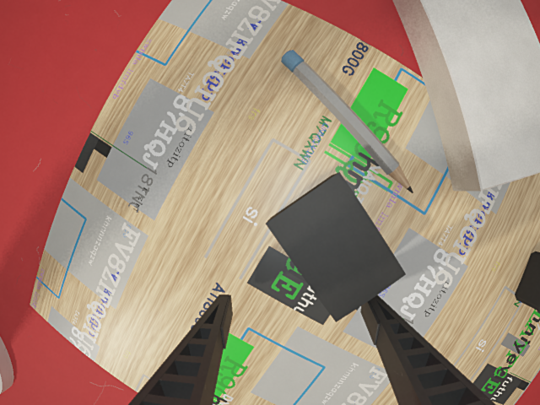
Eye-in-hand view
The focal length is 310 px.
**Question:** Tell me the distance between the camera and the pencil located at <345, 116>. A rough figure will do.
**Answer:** I'd estimate 16 cm.

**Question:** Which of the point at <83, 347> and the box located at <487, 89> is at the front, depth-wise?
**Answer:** The box located at <487, 89> is the nearer one.

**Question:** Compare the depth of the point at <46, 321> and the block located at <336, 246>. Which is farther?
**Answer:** The point at <46, 321> is deeper.

